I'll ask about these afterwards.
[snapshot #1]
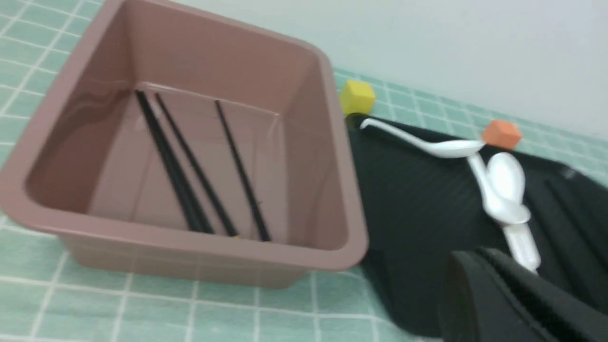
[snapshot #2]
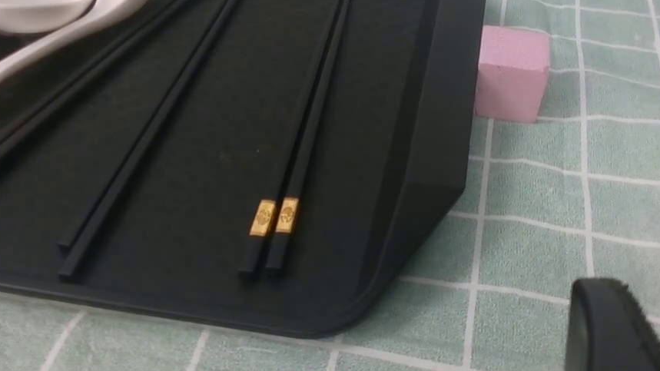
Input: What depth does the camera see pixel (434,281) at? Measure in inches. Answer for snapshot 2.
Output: 11.3
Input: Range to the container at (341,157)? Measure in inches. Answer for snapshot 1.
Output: 13.8
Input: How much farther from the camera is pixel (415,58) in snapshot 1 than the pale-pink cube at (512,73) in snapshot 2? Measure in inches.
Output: 12.1
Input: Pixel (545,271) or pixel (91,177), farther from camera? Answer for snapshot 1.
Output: pixel (545,271)
